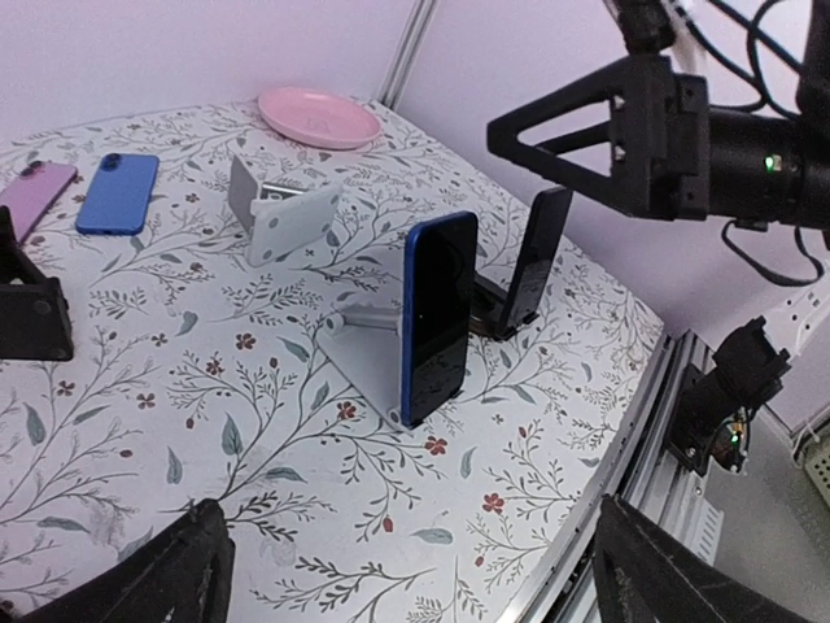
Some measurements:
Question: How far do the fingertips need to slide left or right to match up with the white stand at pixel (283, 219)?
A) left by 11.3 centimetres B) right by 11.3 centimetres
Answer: A

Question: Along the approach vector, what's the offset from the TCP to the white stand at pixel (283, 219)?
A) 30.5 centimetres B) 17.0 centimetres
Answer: A

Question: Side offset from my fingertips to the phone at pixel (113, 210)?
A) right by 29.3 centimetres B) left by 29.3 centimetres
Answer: B

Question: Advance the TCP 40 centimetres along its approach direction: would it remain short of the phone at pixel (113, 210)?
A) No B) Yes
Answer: A

